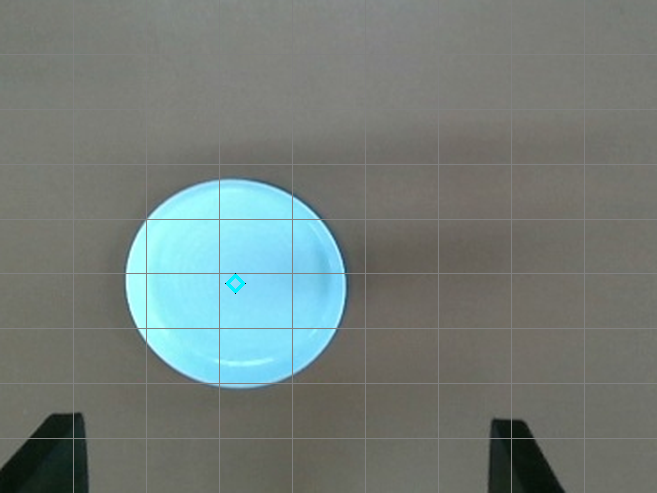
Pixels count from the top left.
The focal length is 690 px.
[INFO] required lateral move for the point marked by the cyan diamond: left
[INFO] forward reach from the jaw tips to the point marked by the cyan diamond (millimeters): 422
